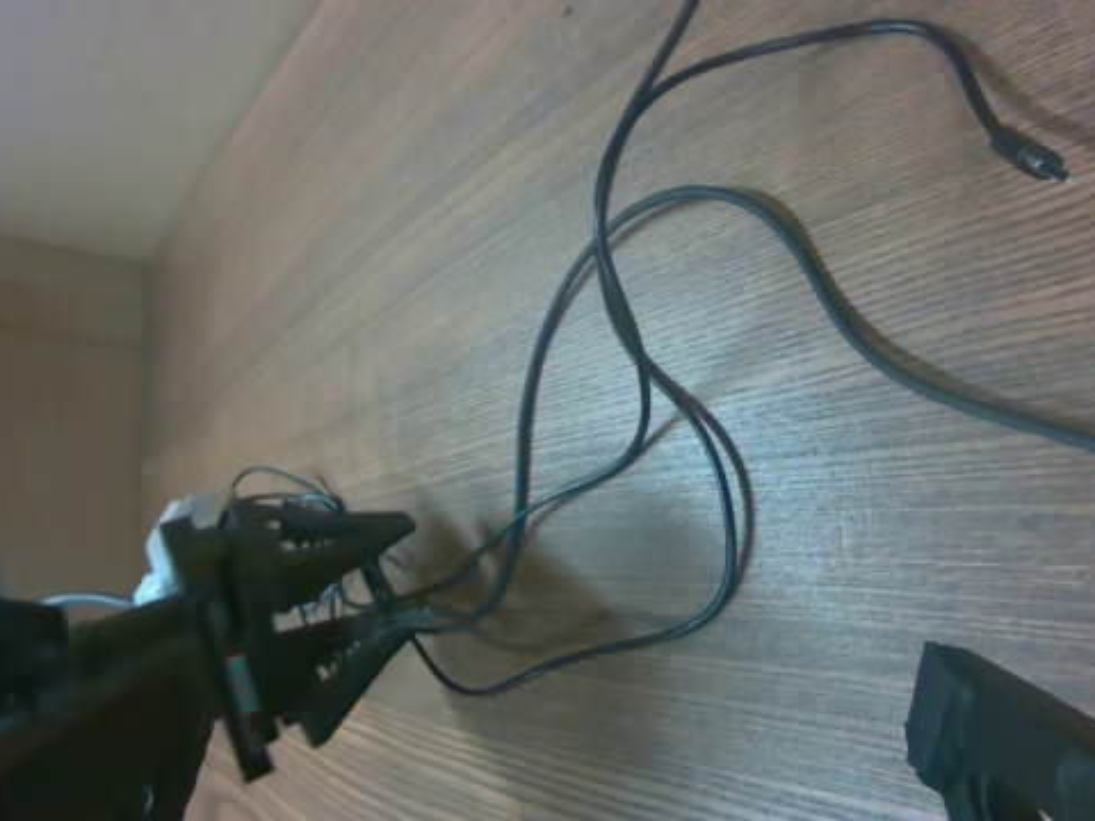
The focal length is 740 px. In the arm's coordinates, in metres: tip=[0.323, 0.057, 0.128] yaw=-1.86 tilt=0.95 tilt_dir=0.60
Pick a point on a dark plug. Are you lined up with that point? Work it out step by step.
Dark plug: pixel (1032, 158)
Where the gripper would land if lowered vertically: (973, 586)
Gap right in the picture ≈ 0.020 m
Gap up in the picture ≈ 0.107 m
Picture right, in the arm's axes = (cos(yaw), sin(yaw)) = (cos(-1.86), sin(-1.86)) = (-0.285, -0.958)
Picture up, in the arm's axes = (-sin(yaw), cos(yaw)) = (0.958, -0.285)
Move = gap right · picture right + gap up · picture up = 0.020 · (-0.285, -0.958) + 0.107 · (0.958, -0.285) = (0.097, -0.050) m
Goal = tip + move = (0.323, 0.057) + (0.097, -0.050) = (0.420, 0.007) m
Distance to move = √(0.097² + (-0.050)²) = 0.109 m
Lined up (within 0.02 m)? 0.109 ≥ 0.02, so no
